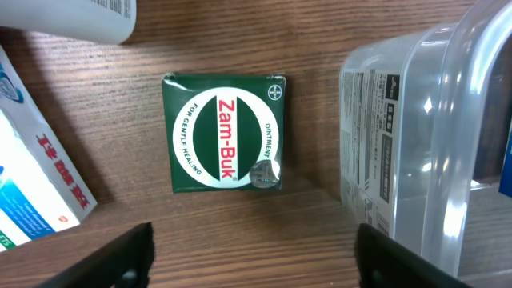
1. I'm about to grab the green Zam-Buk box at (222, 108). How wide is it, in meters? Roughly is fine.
Something like 0.06 meters.
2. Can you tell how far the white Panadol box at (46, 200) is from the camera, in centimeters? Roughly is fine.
I'd say 13 centimeters.
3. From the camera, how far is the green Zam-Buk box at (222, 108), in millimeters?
Maybe 130 millimeters.
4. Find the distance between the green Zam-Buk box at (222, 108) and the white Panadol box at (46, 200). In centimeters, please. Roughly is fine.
Roughly 10 centimeters in a straight line.
